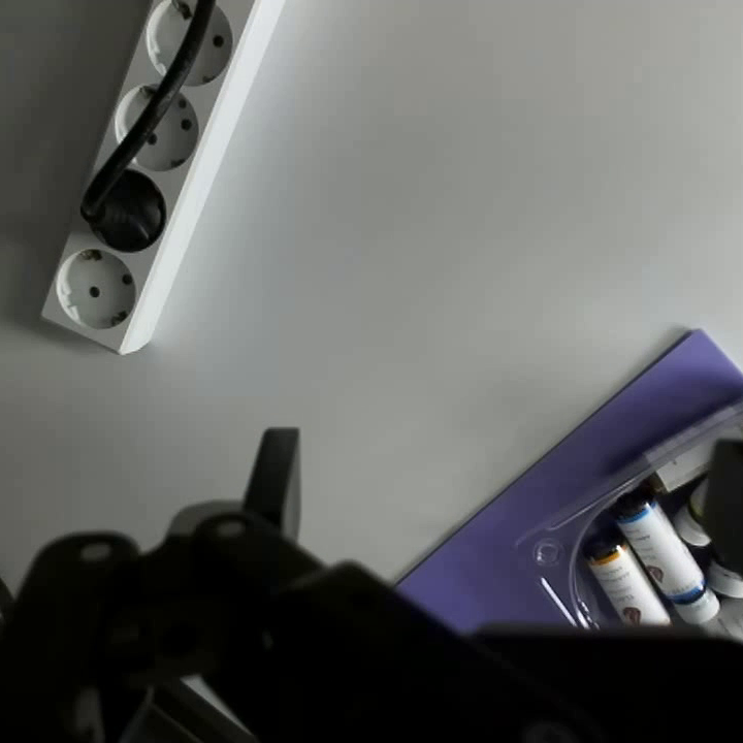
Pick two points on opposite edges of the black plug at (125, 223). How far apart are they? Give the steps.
Actual size ≈ 3.8 cm
Endpoints: (108, 245), (157, 185)
Size in pixels = √((157 - 108)² + (245 - 185)²) = 77 px
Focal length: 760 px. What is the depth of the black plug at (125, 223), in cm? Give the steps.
Depth = focal length × actual size / size in pixels = 760 × 3.8 / 77 = 37.5 cm
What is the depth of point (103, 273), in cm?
38.8
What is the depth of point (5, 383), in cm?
43.1
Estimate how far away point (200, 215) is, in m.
0.404
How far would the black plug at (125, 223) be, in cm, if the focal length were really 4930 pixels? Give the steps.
Depth = focal length × actual size / size in pixels = 4930 × 3.8 / 77 = 243.3 cm
